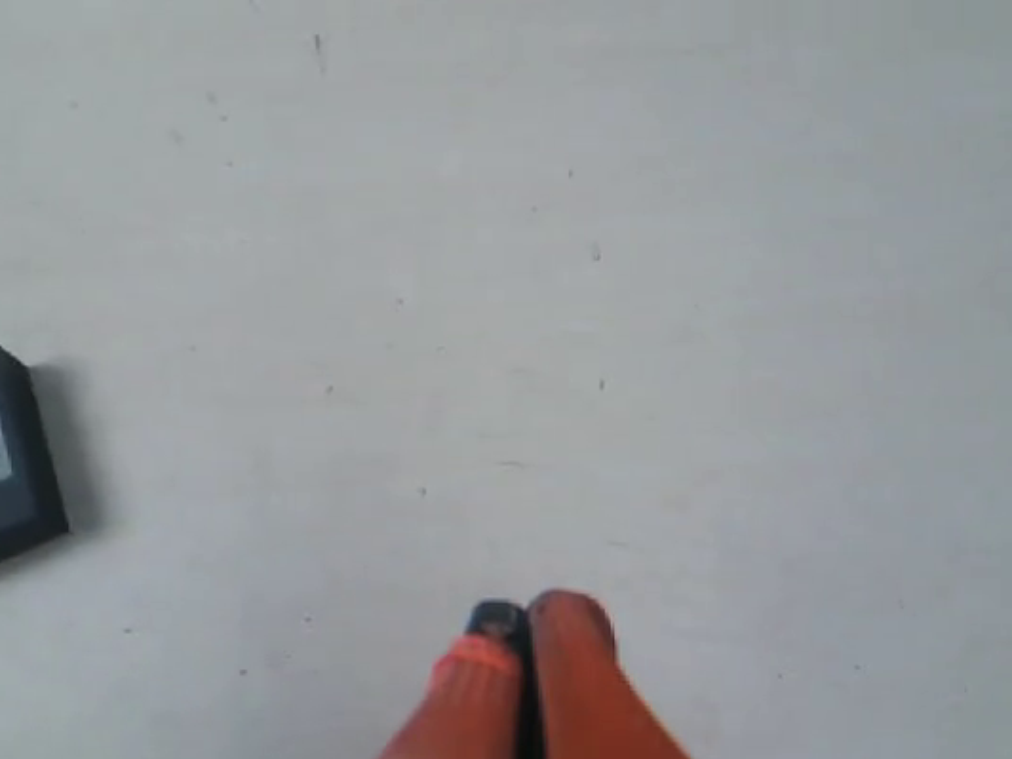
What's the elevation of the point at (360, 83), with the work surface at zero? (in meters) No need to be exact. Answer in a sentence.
Measured up from the work surface, the point at (360, 83) is at 0.00 m.
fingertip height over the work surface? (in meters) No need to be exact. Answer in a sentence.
The tool tip's height over the work surface is 0.25 m.
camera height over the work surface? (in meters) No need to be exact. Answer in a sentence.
The lens's height over the work surface is 0.37 m.
